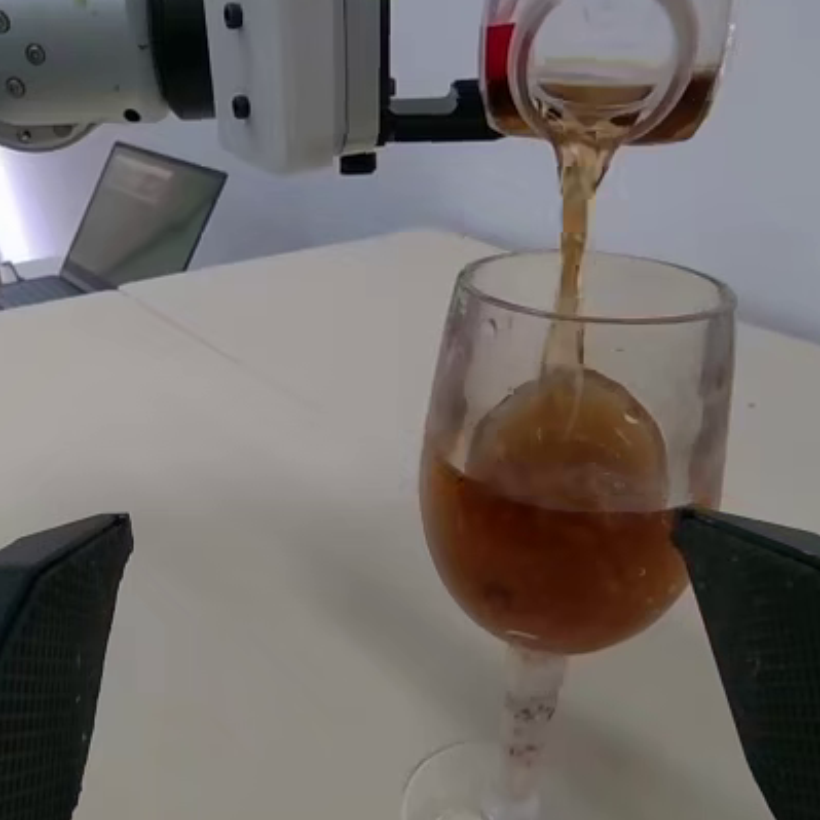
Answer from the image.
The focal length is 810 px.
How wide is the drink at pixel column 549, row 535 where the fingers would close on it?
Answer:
Around 5.5 cm across.
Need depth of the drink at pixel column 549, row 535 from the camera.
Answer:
It's about 17.4 cm away.
